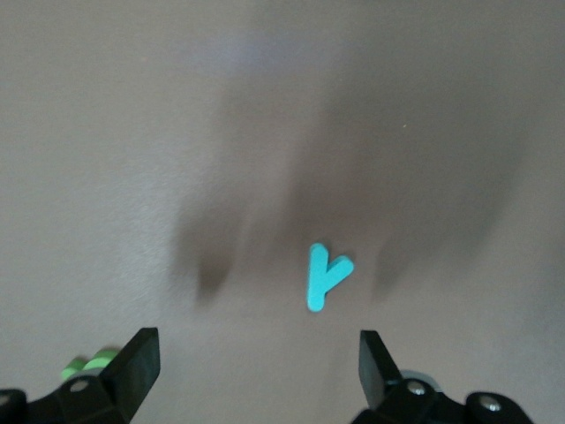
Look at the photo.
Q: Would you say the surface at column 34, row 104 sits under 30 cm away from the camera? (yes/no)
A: yes
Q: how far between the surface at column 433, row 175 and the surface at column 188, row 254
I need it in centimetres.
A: 13.4
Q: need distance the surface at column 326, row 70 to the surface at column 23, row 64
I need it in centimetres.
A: 14.4
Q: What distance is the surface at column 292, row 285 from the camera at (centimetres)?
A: 18.4
